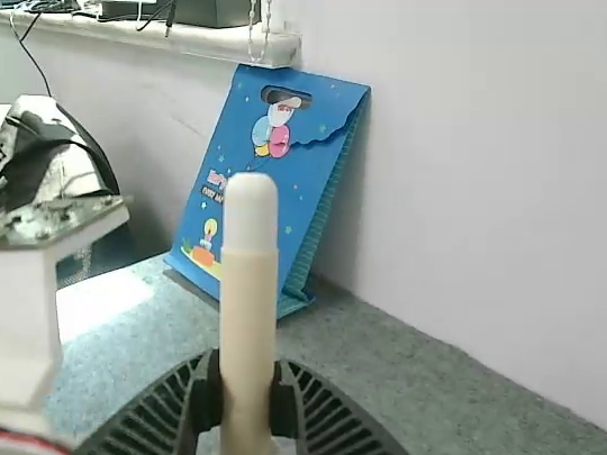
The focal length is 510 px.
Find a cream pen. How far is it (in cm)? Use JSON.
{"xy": [247, 337], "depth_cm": 11.9}
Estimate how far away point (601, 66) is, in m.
0.351
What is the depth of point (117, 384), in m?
0.453
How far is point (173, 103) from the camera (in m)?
0.758
